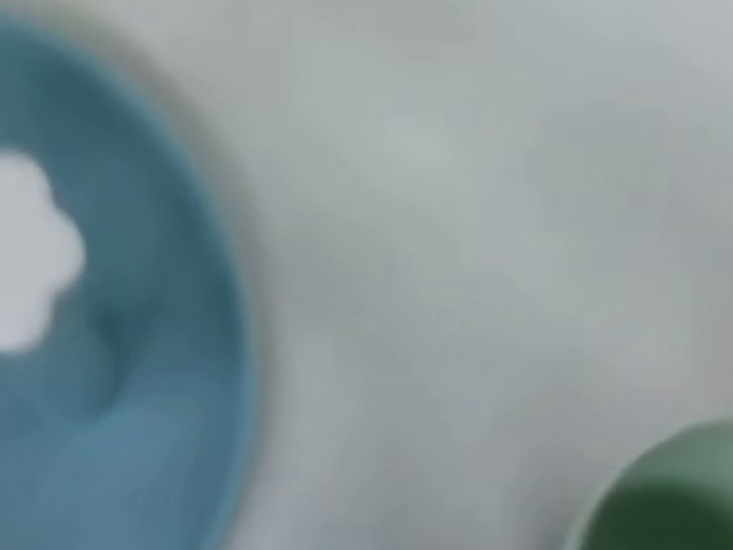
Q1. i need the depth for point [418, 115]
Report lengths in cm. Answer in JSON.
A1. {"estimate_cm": 42.5}

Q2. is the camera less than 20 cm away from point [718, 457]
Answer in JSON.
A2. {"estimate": false}

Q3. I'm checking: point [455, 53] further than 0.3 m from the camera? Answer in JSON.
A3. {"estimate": true}

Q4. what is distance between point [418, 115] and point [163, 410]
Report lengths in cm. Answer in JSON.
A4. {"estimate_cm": 10.5}

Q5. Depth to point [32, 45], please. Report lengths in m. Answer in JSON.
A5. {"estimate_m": 0.411}

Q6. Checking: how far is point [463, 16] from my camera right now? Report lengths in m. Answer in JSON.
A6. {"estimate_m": 0.432}

